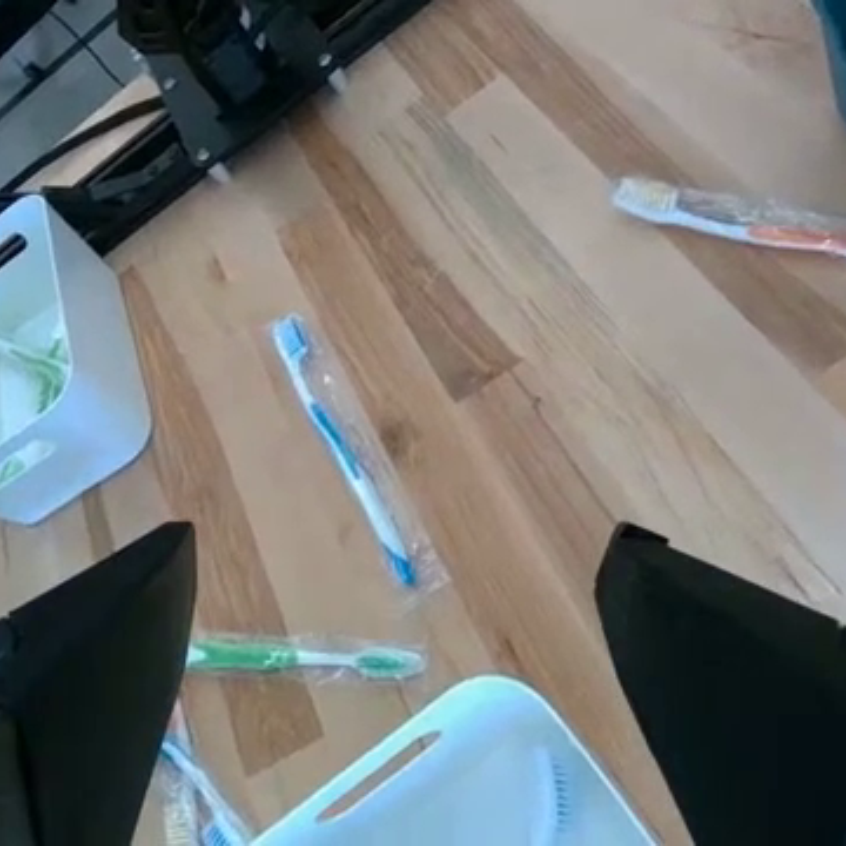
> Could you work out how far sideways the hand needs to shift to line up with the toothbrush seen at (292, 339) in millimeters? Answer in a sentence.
To line the gripper up with the toothbrush seen at (292, 339), it needs to move 33 mm to the left.
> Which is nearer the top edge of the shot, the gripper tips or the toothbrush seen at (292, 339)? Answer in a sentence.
The toothbrush seen at (292, 339) is nearer the top of the shot than the gripper tips.
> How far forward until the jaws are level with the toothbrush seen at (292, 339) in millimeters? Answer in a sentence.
The approach-axis offset between the TCP and the toothbrush seen at (292, 339) is 358 mm.
